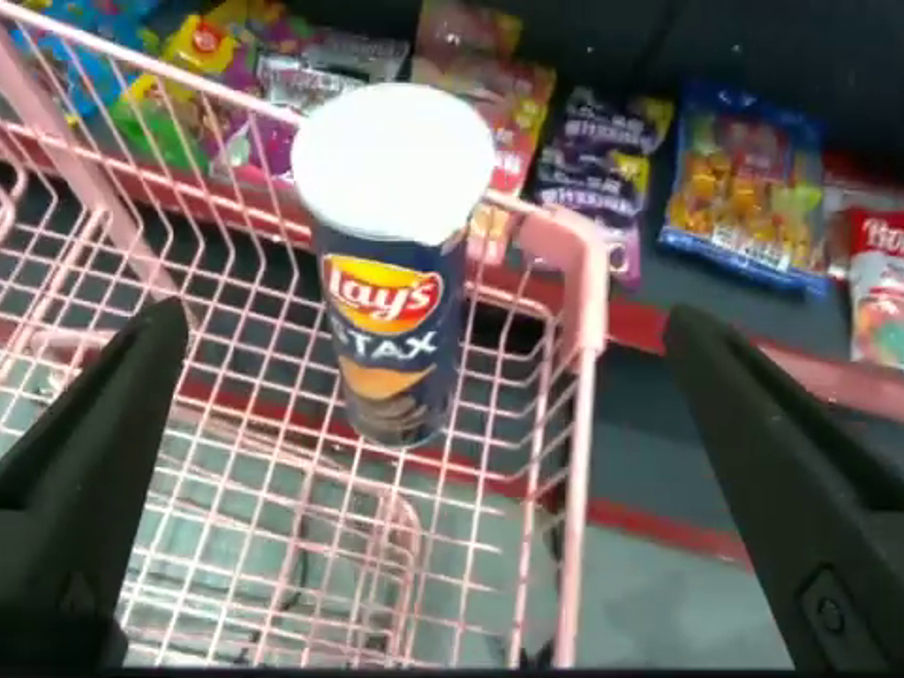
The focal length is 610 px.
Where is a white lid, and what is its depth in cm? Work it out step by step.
Position in the image: (394, 161)
Endpoints: (292, 146), (490, 174)
Apparent size = sqrt((490 - 292)**2 + (174 - 146)**2) = 200 px
True size ~ 7.0 cm
Depth = focal length * true size / apparent size = 610 * 7.0 / 200 = 21.4 cm
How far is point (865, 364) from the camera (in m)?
0.564
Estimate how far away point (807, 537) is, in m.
0.086
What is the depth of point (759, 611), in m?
0.958
